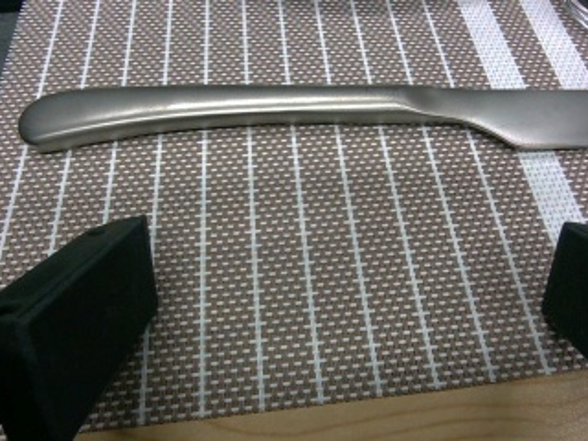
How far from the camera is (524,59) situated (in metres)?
0.128

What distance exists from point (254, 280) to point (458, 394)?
53mm

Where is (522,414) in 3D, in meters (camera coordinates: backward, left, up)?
(-0.084, -0.050, -0.042)

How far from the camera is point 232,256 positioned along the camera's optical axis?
4.02 inches

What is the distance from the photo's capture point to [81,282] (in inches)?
2.53

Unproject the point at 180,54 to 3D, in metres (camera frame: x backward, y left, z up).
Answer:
(-0.133, 0.037, 0.055)

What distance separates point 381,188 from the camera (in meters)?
0.109

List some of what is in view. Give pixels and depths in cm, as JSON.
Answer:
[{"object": "mat", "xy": [327, 276], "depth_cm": 9.9}, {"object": "knife", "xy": [337, 111], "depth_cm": 11.5}]

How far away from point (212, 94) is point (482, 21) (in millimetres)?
98

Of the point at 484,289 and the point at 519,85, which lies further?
the point at 519,85

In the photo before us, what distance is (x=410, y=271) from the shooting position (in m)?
0.099

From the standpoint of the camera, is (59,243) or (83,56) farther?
(83,56)

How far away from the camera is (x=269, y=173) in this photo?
11.2cm

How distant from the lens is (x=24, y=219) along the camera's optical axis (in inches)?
4.27

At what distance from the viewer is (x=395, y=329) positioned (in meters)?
0.093

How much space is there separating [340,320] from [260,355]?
0.020m

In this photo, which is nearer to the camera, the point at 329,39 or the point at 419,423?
the point at 419,423
